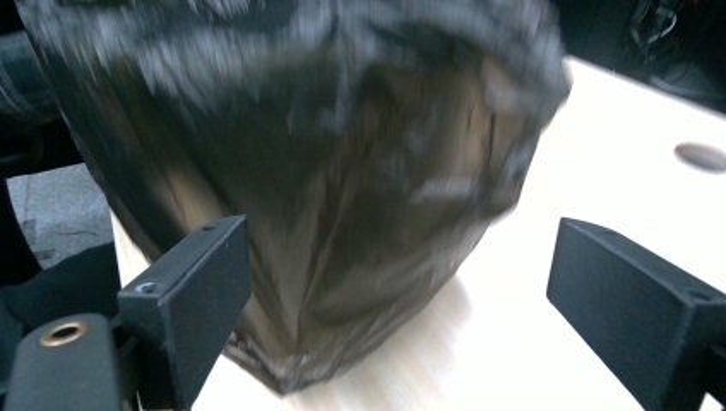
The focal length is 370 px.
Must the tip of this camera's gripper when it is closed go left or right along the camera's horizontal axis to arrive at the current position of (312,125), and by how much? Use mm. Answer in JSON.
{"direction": "left", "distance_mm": 25}

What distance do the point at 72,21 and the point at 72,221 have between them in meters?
1.574

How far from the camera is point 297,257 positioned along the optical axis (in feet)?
0.466

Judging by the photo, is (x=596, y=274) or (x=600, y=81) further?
(x=600, y=81)

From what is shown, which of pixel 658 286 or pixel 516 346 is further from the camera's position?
pixel 516 346

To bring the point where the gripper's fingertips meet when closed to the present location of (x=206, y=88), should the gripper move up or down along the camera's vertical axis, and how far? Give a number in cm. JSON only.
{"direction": "up", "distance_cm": 4.3}

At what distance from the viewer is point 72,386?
0.047m

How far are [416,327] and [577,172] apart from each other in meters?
0.228

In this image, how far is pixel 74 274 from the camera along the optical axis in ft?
1.250

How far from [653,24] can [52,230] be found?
7.894 ft

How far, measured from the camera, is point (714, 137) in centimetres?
38.1

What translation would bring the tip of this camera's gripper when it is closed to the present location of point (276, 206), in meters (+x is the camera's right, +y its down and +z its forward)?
(-0.039, -0.006, 0.020)

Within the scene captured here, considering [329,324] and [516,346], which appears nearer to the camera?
[329,324]

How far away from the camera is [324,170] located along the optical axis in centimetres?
12.4

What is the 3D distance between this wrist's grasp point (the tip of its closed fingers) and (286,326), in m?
0.076

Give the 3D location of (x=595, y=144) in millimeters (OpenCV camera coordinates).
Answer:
(240, -63, 382)

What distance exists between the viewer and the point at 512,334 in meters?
0.250

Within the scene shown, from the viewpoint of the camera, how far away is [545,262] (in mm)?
287

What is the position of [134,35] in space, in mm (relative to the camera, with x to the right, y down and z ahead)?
(-71, -53, 116)

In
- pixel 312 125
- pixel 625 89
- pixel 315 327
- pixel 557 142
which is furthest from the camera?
pixel 625 89

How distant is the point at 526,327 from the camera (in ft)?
0.828

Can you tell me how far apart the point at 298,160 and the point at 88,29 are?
3.07 inches

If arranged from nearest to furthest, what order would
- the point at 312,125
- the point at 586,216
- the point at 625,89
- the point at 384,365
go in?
the point at 312,125 → the point at 384,365 → the point at 586,216 → the point at 625,89

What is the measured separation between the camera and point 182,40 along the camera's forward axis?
0.114m

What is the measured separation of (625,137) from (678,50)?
5.759 ft

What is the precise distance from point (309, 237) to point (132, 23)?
0.294ft

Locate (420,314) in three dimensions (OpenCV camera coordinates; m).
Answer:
(0.041, 0.077, 0.264)
